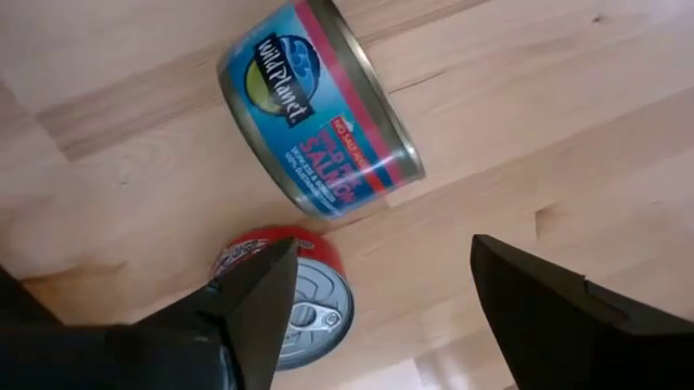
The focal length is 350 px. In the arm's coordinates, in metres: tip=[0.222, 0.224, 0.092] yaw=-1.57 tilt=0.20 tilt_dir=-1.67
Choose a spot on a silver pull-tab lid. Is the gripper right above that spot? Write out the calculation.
Silver pull-tab lid: pixel (317, 287)
Where the gripper would land: (358, 218)
Offset right in the picture ≈ -0.012 m
Offset up in the picture ≈ -0.064 m
Picture right, in the arm's axes = (cos(yaw), sin(yaw)) = (cos(-1.57), sin(-1.57)) = (0.001, -1.000)
Picture up, in the arm's axes = (-sin(yaw), cos(yaw)) = (1.000, 0.001)
Move = offset right × picture right + offset up × picture up = -0.012 × (0.001, -1.000) + (-0.064) × (1.000, 0.001) = (-0.064, 0.012) m
Goal = tip + move = (0.222, 0.224) + (-0.064, 0.012) = (0.158, 0.236) m
Length of the move = √((-0.064)² + 0.012²) = 0.065 m
Lined up (within 0.02 m)? 0.065 ≥ 0.02, so no
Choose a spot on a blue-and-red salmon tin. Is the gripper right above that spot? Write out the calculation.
Blue-and-red salmon tin: pixel (320, 114)
Where the gripper would land: (358, 218)
Offset right in the picture ≈ -0.015 m
Offset up in the picture ≈ 0.041 m
Picture right, in the arm's axes = (cos(yaw), sin(yaw)) = (cos(-1.57), sin(-1.57)) = (0.001, -1.000)
Picture up, in the arm's axes = (-sin(yaw), cos(yaw)) = (1.000, 0.001)
Move = offset right × picture right + offset up × picture up = -0.015 × (0.001, -1.000) + 0.041 × (1.000, 0.001) = (0.041, 0.015) m
Goal = tip + move = (0.222, 0.224) + (0.041, 0.015) = (0.263, 0.239) m
Length of the move = √(0.041² + 0.015²) = 0.044 m
Lined up (within 0.02 m)? 0.044 ≥ 0.02, so no
